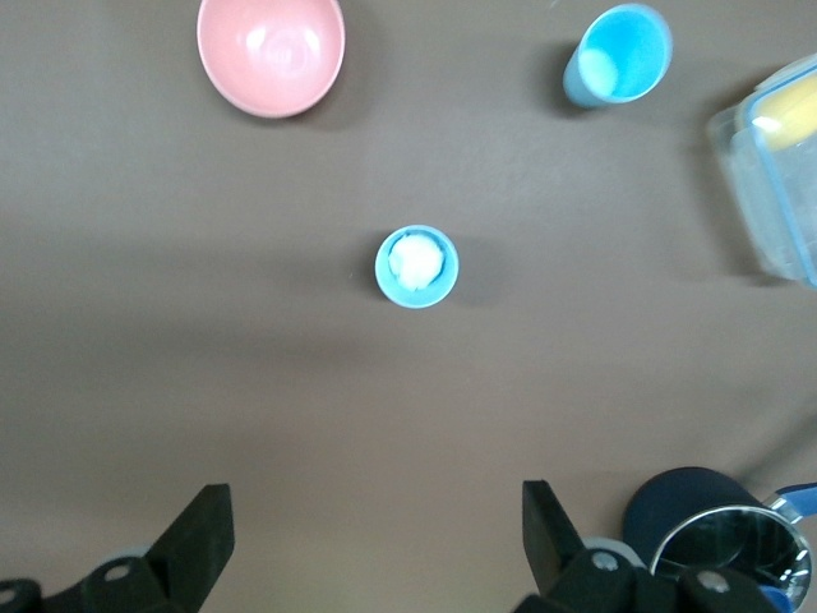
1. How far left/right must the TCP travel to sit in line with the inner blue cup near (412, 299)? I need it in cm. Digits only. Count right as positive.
+1.6
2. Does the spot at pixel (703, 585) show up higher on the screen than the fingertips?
no
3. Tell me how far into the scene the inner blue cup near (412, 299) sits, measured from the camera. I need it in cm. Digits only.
52.3
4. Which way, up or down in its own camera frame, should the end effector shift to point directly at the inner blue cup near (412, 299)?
up
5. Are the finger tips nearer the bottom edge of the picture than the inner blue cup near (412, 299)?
yes
